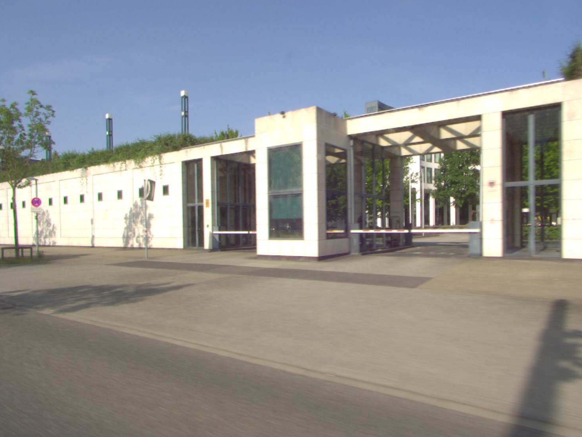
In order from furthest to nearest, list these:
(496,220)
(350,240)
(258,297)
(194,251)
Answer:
1. (194,251)
2. (350,240)
3. (496,220)
4. (258,297)

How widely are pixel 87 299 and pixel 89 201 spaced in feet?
74.3

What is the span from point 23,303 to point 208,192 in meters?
13.1

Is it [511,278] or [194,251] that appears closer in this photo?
[511,278]

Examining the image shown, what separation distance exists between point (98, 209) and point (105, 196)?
3.80ft

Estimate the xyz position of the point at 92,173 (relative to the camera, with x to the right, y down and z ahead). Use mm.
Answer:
(-13906, -2996, 28813)

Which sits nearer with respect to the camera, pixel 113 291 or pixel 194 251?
pixel 113 291

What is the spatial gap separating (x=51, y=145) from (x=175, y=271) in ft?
41.2

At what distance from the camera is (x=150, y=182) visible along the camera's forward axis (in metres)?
21.9

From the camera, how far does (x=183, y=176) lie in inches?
905

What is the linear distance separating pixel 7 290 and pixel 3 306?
2054 millimetres

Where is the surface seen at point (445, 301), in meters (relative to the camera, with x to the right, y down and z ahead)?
(2.99, 1.54, 7.24)

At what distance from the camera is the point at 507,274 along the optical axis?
990 cm

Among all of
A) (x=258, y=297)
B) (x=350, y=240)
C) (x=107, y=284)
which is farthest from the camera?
(x=350, y=240)

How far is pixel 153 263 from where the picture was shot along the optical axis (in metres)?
16.2

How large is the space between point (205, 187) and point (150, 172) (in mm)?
5063

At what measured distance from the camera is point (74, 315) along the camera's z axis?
758 cm

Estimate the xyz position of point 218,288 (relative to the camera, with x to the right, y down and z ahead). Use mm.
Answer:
(-1749, 1657, 9596)

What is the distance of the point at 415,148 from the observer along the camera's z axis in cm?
2065

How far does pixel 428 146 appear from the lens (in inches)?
797

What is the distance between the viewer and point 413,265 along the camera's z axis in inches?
484

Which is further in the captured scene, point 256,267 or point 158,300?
point 256,267

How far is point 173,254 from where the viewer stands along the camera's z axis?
65.3ft
